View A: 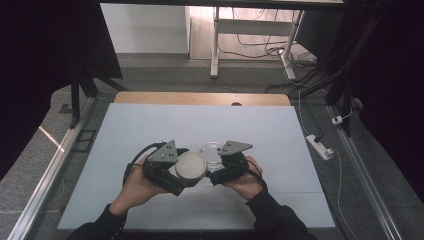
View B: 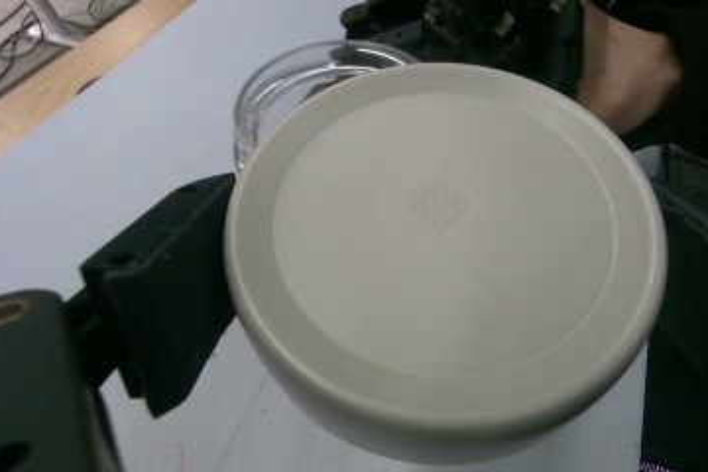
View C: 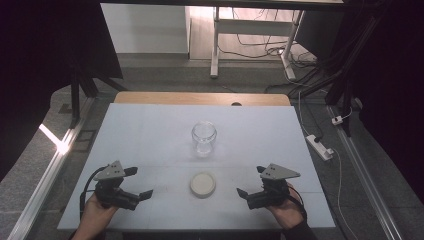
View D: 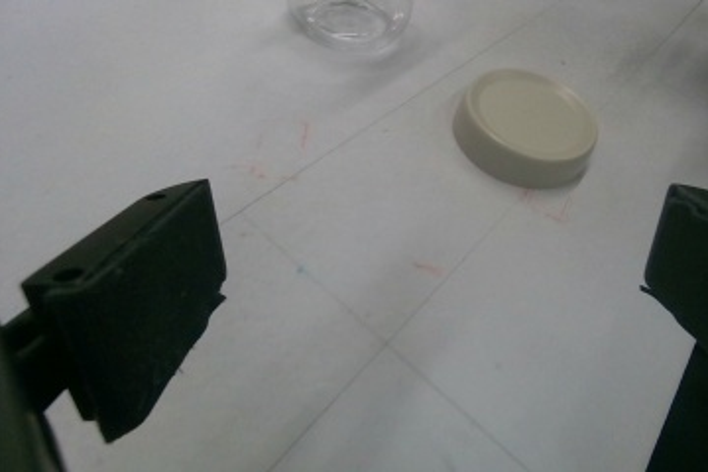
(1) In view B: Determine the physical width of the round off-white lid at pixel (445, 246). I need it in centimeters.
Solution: 7.7 centimeters
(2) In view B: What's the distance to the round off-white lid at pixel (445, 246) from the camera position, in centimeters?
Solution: 7.6 centimeters
